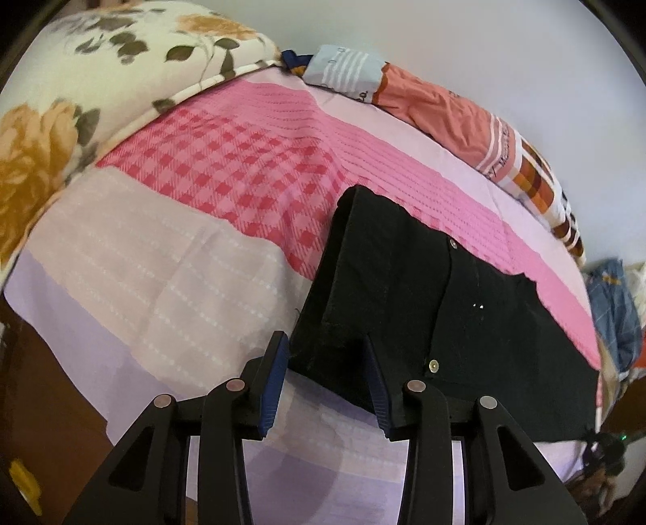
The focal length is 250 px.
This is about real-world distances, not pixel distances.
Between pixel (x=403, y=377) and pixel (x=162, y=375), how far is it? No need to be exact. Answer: 0.14 m.
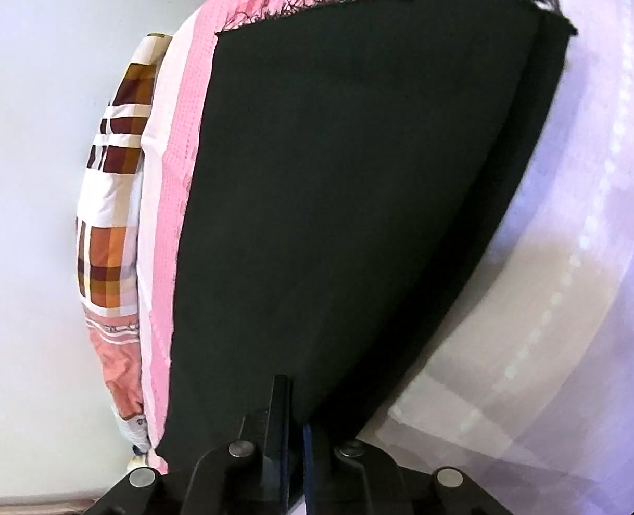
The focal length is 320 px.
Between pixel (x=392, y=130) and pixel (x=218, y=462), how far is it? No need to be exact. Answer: 0.10 m.
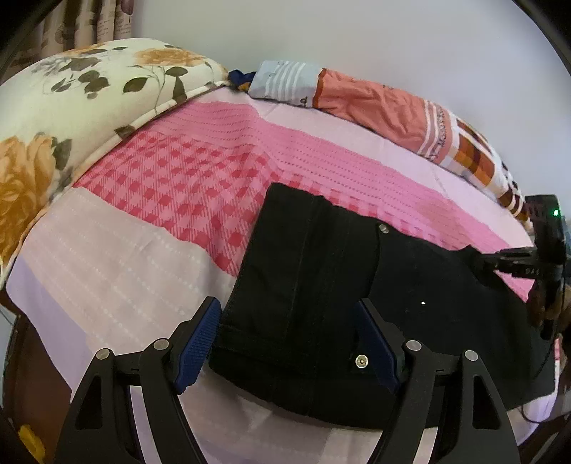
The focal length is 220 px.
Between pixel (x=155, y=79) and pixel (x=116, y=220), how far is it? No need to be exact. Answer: 0.29 m.
